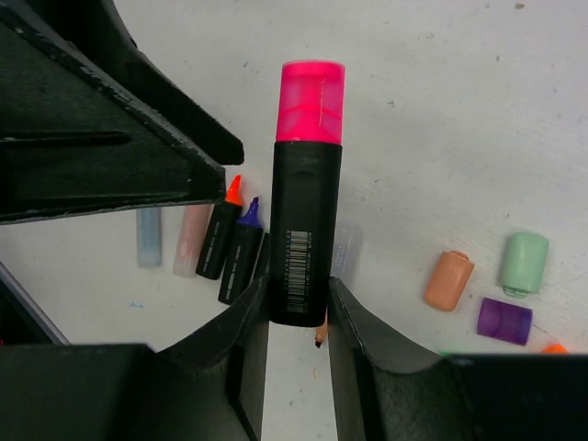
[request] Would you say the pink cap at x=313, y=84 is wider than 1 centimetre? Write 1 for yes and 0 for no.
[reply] 1
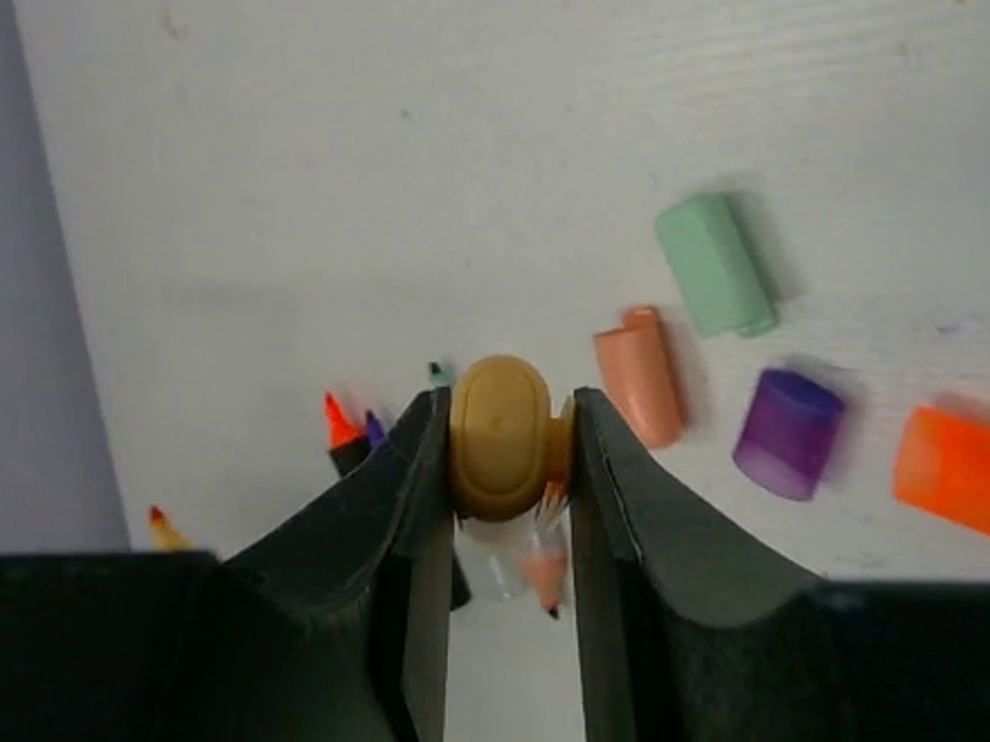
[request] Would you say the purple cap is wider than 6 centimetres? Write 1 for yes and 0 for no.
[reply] 0
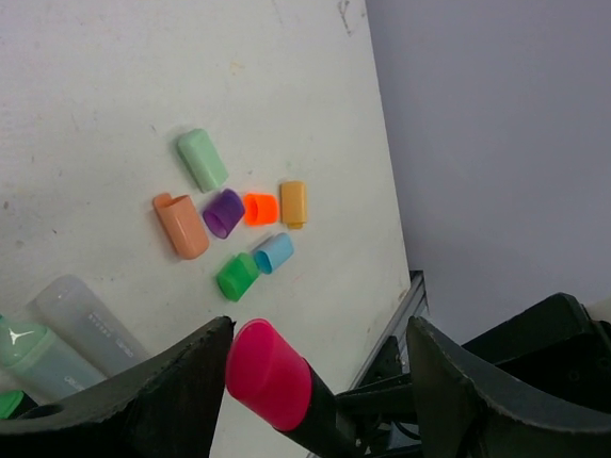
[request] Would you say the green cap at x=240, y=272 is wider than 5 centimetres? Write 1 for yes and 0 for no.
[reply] 0
